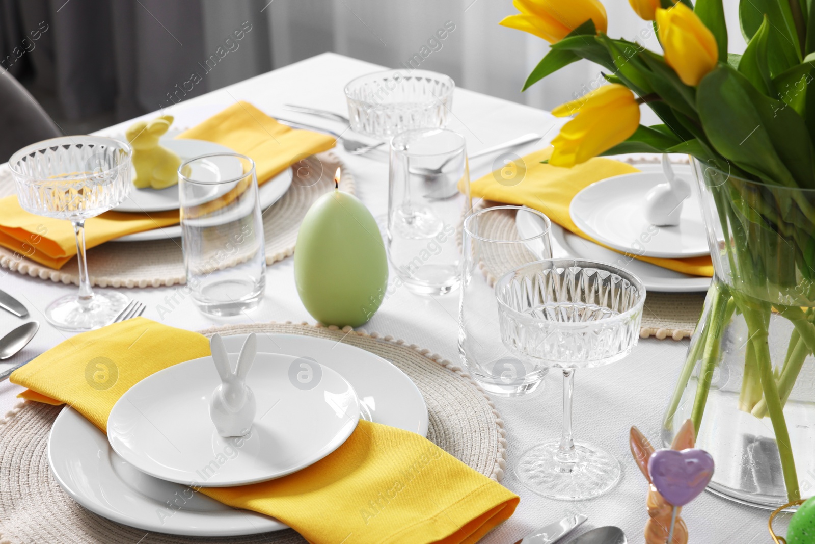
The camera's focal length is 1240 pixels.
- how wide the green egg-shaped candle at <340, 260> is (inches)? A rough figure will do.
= 3
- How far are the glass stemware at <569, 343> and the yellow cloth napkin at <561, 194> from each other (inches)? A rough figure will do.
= 18
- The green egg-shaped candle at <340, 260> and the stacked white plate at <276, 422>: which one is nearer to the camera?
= stacked white plate
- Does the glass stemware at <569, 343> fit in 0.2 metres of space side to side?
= yes
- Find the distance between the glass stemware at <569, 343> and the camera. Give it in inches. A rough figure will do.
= 36
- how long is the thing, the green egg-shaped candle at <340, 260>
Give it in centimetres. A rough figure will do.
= 14
